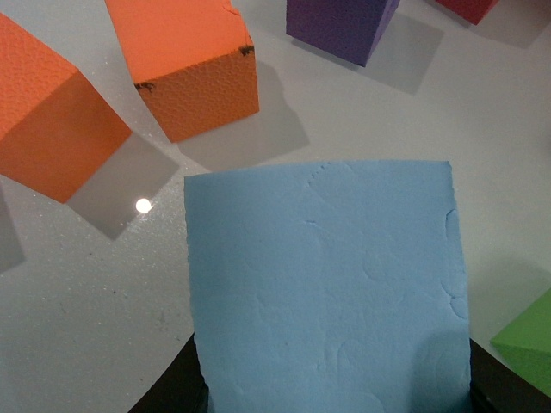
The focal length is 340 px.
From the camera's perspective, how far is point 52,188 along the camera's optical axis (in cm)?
18.9

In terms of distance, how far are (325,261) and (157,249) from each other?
0.153 metres

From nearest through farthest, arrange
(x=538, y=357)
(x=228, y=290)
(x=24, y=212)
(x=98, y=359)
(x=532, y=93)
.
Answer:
(x=228, y=290) < (x=538, y=357) < (x=98, y=359) < (x=24, y=212) < (x=532, y=93)

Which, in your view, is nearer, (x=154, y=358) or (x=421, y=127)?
(x=154, y=358)

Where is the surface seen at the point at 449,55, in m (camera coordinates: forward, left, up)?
(0.237, -0.121, 0.109)

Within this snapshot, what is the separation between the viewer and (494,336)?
0.184 m

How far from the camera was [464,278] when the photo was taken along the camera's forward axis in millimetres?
69

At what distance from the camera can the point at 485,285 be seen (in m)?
0.194

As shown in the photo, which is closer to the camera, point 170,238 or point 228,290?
point 228,290

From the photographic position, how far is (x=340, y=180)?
71mm

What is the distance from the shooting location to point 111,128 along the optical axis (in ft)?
0.652

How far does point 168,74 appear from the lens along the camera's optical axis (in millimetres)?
157

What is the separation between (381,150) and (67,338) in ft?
0.698

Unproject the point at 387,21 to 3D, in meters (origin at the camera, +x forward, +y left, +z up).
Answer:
(0.232, -0.076, 0.130)

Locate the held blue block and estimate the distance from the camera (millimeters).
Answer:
[327, 284], 67 millimeters

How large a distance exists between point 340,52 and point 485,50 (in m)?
0.105

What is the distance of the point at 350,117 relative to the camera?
0.223m

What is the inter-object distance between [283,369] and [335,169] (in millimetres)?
41
